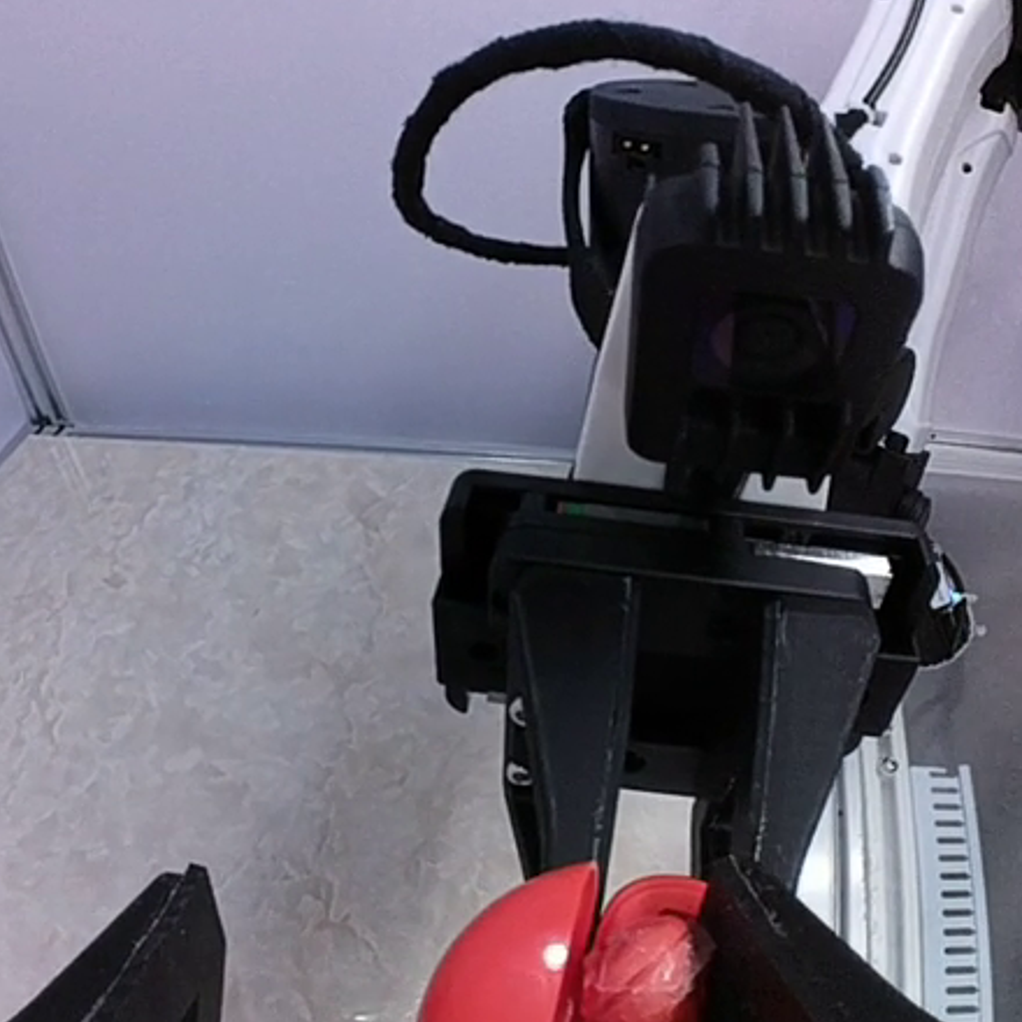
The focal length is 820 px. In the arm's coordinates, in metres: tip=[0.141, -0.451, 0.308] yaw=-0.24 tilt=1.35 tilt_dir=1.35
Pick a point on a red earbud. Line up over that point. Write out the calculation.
Red earbud: at (644, 974)
Spot straight below the gripper: (458, 911)
Gap right in the image ≈ 0.021 m
Gap up in the image ≈ -0.011 m
Image right, in the arm's axes = (cos(yaw), sin(yaw)) = (cos(-0.24), sin(-0.24)) = (0.971, -0.238)
Image up, in the arm's axes = (-sin(yaw), cos(yaw)) = (0.238, 0.971)
Move = gap right · image right + gap up · image up = 0.021 · (0.971, -0.238) + (-0.011) · (0.238, 0.971) = (0.018, -0.016) m
Target = tip + move = (0.141, -0.451) + (0.018, -0.016) = (0.159, -0.467) m
Distance to move = √(0.018² + (-0.016)²) = 0.024 m
Lined up already (within 0.02 m)? 0.024 ≥ 0.02, so no
